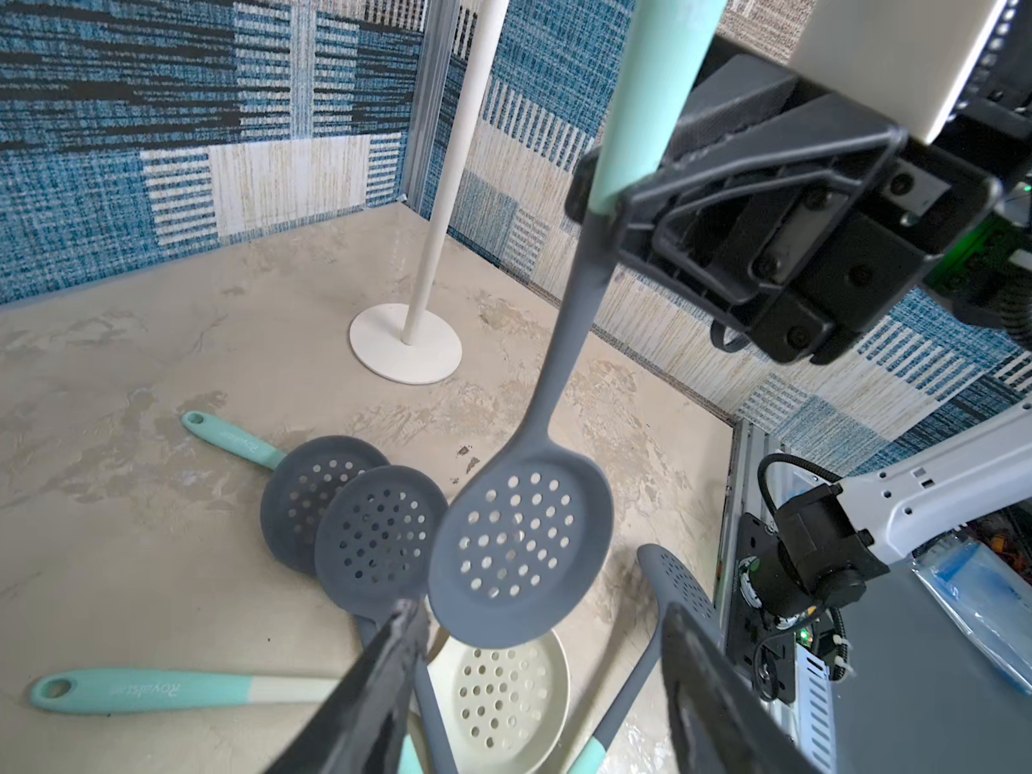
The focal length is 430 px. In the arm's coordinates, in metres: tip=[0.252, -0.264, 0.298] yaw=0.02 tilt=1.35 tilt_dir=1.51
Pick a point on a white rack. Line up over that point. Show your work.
White rack: pixel (454, 168)
Where the gripper would land: below the picture
Error right in the picture ~ -0.069 m
Error up in the picture ~ 0.390 m
Picture right, in the arm's axes = (cos(yaw), sin(yaw)) = (cos(0.02), sin(0.02)) = (1.000, 0.020)
Picture up, in the arm's axes = (-sin(yaw), cos(yaw)) = (-0.020, 1.000)
Move = error right * picture right + error up * picture up = -0.069 * (1.000, 0.020) + 0.390 * (-0.020, 1.000) = (-0.077, 0.389) m
Goal = tip + move = (0.252, -0.264) + (-0.077, 0.389) = (0.175, 0.125) m
Distance to move = sqrt((-0.077)**2 + 0.389**2) = 0.397 m
Lined up to begin with (within 0.02 m)? 0.397 >= 0.02, so no
